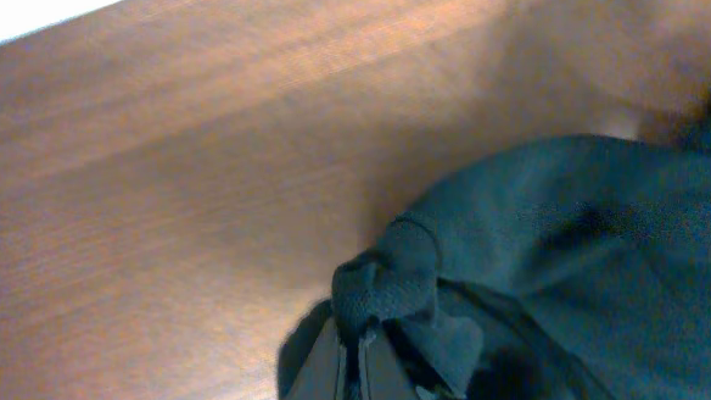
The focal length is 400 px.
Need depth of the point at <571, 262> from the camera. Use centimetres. 30.9
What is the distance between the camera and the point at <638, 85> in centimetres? 35.0
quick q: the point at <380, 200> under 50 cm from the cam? yep
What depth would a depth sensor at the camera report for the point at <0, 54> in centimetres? 39.7
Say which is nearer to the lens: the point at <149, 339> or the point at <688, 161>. point at <688, 161>
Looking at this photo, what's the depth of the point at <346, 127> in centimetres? 36.7
